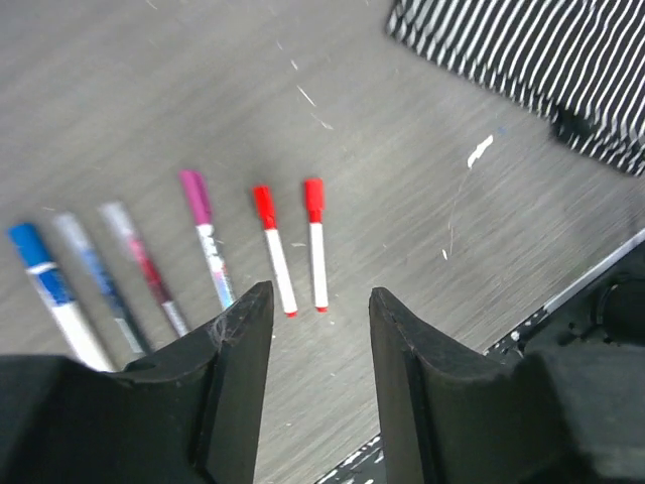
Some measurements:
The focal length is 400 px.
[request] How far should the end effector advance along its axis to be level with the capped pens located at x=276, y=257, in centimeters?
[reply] Still 10.3 centimeters.
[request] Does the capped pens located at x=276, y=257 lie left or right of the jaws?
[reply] The capped pens located at x=276, y=257? left.
